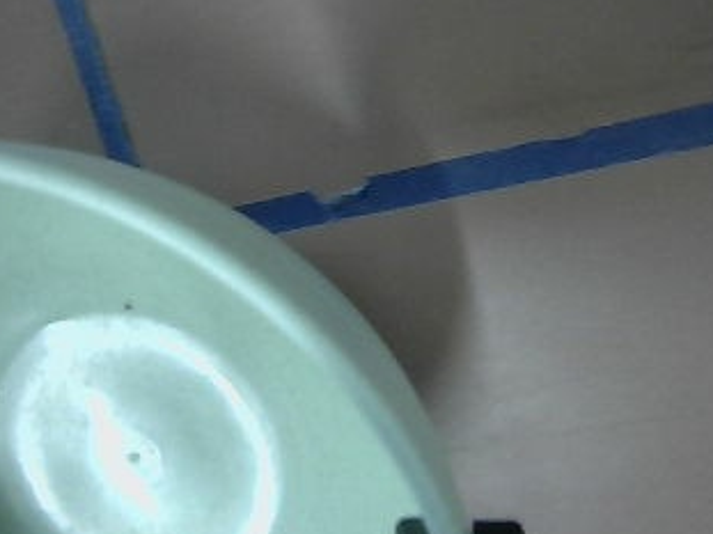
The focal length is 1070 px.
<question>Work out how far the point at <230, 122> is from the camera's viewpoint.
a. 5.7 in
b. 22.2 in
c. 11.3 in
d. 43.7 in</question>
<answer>c.</answer>
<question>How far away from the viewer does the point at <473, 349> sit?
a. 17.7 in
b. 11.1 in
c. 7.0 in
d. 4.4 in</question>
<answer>b.</answer>
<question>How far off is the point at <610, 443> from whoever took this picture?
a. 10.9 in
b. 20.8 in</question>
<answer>a.</answer>
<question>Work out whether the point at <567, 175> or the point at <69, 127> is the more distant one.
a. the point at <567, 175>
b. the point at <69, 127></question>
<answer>b.</answer>
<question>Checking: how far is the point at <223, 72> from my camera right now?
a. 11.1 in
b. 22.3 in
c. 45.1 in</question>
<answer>a.</answer>
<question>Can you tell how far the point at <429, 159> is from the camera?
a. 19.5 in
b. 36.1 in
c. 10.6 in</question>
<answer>c.</answer>
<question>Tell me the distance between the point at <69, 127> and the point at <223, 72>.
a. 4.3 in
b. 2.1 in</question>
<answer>b.</answer>
